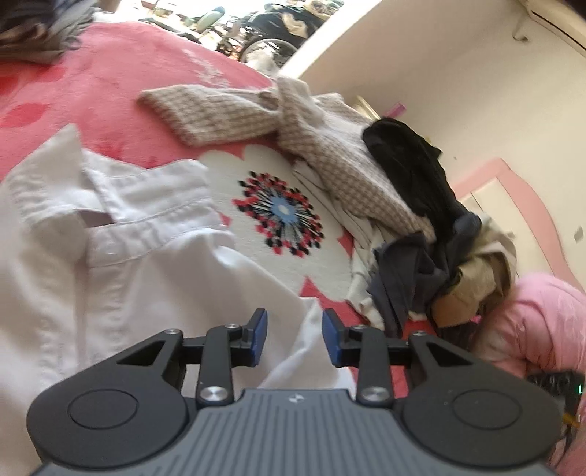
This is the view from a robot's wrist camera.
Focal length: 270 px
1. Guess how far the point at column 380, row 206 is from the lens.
Around 40.1 centimeters
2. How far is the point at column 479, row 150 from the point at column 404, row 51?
Around 85.2 centimeters
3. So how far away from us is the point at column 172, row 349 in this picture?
Around 7.8 centimeters
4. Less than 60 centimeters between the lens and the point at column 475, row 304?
Yes
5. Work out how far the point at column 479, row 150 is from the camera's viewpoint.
Around 136.5 centimeters
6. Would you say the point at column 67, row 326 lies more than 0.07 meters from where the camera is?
Yes
